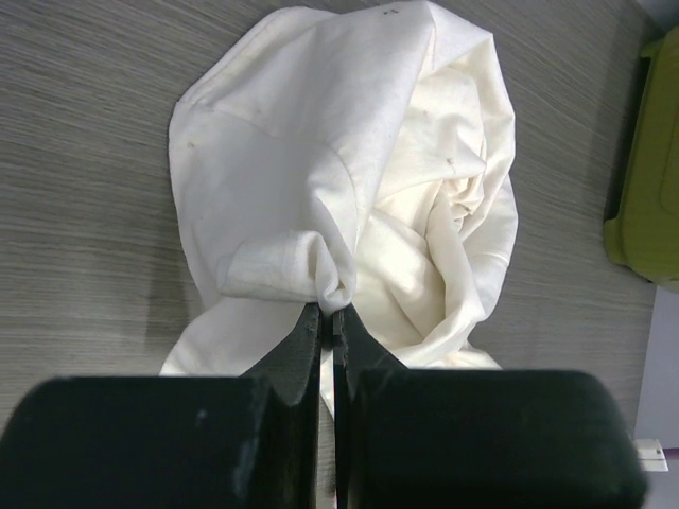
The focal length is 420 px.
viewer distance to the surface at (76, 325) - 22.9cm.
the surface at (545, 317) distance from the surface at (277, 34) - 42.0cm.
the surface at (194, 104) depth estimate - 24.8cm.
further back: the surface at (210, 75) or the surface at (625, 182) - The surface at (625, 182).
